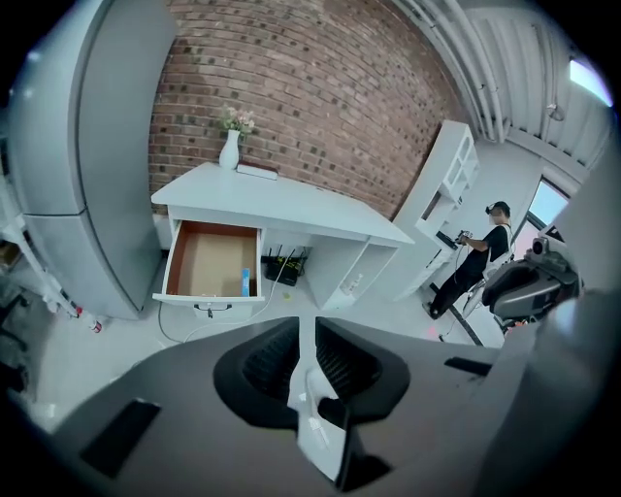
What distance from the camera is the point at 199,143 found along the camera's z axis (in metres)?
0.66

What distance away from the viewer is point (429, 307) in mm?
1781

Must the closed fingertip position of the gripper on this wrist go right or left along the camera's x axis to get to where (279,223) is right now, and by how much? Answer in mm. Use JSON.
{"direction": "left", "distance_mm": 116}

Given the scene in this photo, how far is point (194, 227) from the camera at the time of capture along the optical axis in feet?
1.75

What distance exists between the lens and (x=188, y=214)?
1.210 feet

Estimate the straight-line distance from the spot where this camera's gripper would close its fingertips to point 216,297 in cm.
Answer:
38.3

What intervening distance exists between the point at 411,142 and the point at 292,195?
145.0 centimetres

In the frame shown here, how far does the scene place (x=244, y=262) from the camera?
23.44 inches

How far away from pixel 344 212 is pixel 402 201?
4.231 feet

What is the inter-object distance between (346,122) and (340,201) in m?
0.62

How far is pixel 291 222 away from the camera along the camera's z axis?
0.52 m

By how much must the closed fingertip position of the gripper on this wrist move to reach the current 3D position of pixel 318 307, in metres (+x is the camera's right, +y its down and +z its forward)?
(0.062, 0.475, 1.128)

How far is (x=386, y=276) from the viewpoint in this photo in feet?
5.82

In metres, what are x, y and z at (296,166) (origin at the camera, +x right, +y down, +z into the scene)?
(-0.106, -0.596, 0.998)

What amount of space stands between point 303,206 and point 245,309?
0.75m

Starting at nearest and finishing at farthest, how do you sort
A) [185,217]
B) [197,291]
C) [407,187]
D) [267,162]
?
1. [185,217]
2. [197,291]
3. [267,162]
4. [407,187]

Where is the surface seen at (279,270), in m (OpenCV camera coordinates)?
(-0.292, 0.218, 1.360)

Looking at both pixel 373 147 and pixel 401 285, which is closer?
pixel 373 147

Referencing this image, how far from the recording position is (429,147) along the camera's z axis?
4.013 ft

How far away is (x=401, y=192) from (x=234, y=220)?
183.1cm

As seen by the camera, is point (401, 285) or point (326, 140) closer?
point (326, 140)

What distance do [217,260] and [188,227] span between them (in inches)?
7.59

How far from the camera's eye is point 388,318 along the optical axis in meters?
1.41

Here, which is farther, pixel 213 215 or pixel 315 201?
pixel 315 201

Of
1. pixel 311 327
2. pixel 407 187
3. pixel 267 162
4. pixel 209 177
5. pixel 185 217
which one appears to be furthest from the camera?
pixel 407 187

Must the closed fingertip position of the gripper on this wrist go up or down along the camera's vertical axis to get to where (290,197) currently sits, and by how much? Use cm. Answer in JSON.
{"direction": "up", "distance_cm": 29.5}

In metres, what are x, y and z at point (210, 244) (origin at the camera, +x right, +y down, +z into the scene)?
(-0.438, -0.014, 0.567)
